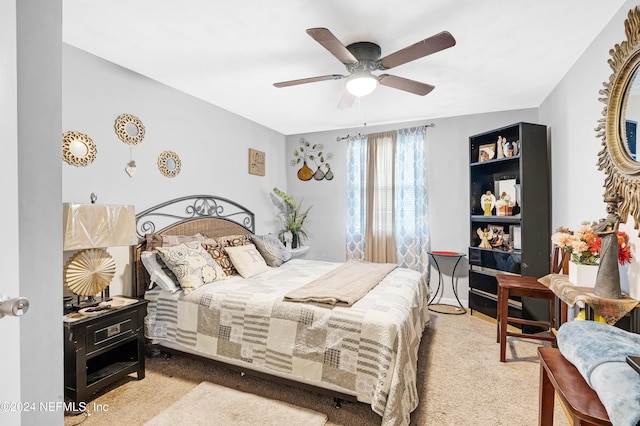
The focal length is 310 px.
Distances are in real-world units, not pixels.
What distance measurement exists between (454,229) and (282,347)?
305 centimetres

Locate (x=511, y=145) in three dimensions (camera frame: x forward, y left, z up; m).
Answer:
(3.53, -2.17, 0.77)

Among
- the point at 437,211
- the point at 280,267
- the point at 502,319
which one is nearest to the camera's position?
the point at 502,319

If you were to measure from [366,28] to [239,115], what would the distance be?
8.10 feet

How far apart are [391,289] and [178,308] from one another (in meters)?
1.74

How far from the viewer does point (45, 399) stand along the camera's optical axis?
1044mm

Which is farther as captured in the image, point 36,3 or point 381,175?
point 381,175

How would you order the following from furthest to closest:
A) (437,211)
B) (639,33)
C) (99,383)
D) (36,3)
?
1. (437,211)
2. (99,383)
3. (639,33)
4. (36,3)

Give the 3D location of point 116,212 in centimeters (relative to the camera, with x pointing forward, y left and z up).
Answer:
(221, 145, 0)

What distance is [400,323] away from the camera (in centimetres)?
192

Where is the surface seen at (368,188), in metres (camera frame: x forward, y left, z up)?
(4.60, -0.72, 0.36)

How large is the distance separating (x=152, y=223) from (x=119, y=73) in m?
1.36

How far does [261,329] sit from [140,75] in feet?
8.35

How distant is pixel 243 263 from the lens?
3115 millimetres

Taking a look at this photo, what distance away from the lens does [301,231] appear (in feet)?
16.4

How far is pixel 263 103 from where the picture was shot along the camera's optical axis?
3633 mm

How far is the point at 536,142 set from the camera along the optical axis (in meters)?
3.29

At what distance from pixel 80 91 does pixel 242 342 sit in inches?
90.8

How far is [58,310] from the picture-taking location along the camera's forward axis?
1102 mm

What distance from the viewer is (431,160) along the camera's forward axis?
4.31 metres

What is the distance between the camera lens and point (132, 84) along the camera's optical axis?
2816mm

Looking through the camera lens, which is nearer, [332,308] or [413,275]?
[332,308]

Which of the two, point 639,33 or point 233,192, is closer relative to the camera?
point 639,33
